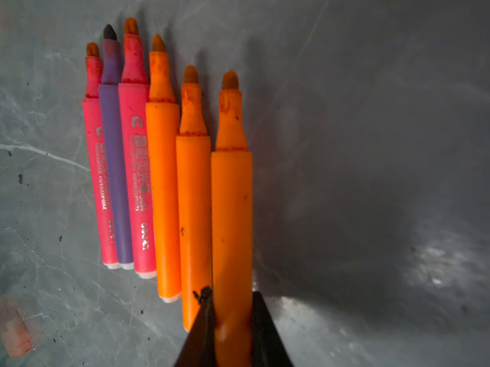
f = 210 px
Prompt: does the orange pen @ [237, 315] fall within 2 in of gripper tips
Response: Yes

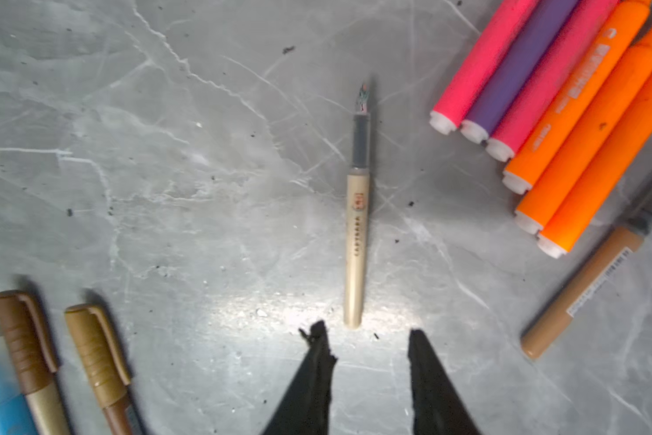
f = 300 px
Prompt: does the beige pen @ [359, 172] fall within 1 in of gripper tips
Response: No

